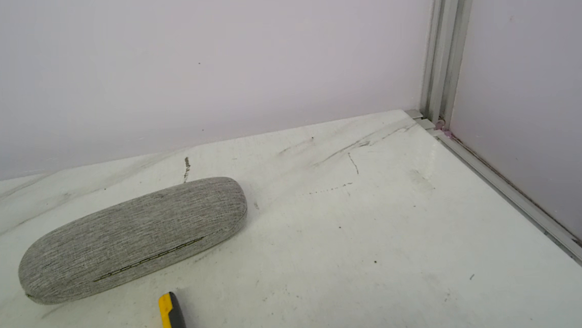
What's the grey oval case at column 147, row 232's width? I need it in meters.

~0.055m.

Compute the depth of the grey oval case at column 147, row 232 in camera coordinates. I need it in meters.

~0.242m.

